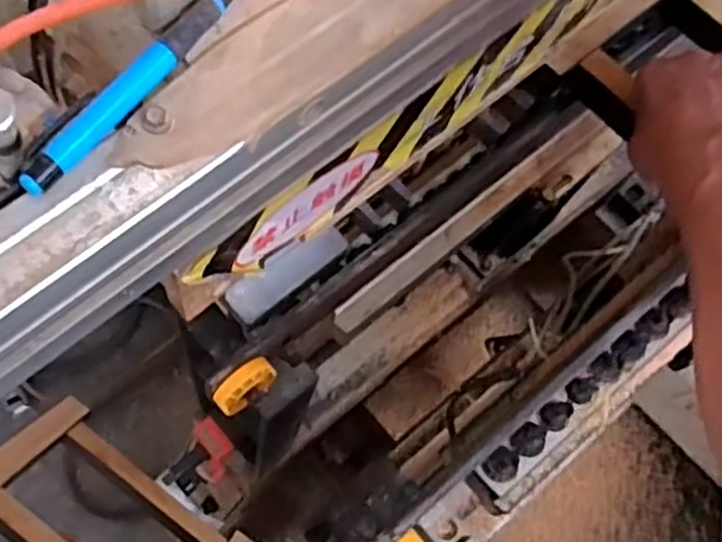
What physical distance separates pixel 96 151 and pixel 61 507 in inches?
51.93

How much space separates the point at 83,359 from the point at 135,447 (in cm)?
22.1

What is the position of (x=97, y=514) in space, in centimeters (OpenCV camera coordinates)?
(-52.4, 48.5, 139.2)

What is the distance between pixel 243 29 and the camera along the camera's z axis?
0.309 metres

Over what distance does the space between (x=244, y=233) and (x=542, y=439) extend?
0.380 m

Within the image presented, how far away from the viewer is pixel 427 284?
1071 millimetres

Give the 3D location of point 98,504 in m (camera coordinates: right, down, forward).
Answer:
(-0.525, 0.470, 1.404)

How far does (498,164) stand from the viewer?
26.17 inches

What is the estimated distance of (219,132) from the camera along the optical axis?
28.6 centimetres

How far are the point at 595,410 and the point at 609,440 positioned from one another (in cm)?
102.5

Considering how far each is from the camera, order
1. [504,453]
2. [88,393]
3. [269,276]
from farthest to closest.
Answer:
1. [88,393]
2. [504,453]
3. [269,276]

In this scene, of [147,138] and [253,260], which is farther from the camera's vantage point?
[253,260]

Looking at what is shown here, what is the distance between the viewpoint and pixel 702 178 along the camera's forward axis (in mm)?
451

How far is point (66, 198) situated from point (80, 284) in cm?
4.0

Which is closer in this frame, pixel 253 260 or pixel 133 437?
pixel 253 260

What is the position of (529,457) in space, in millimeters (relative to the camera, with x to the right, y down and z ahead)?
(142, 160, 652)

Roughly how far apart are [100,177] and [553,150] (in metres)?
0.614

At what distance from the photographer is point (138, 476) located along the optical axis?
26.72 inches

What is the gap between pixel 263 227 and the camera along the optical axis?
0.400 meters

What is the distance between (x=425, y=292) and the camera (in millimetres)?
1071

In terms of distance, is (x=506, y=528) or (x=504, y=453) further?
(x=506, y=528)

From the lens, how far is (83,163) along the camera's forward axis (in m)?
0.273

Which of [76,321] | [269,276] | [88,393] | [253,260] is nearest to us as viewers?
[76,321]
